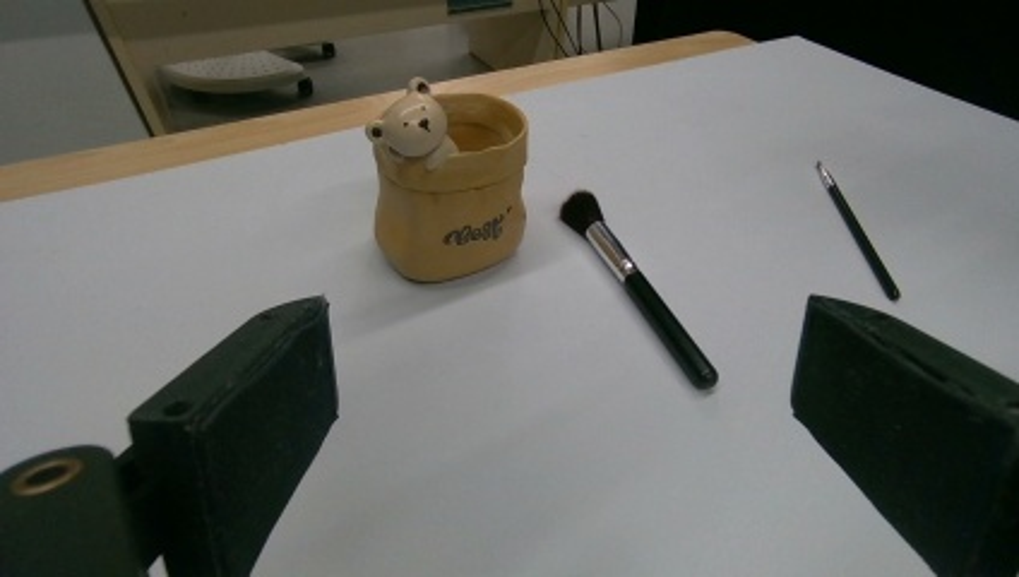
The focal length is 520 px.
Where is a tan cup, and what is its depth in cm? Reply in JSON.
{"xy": [450, 215], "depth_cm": 25.7}
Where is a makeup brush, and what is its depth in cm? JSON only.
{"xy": [582, 217], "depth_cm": 32.0}
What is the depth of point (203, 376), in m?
0.068
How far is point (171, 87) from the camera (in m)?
1.740
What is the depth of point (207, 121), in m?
1.627
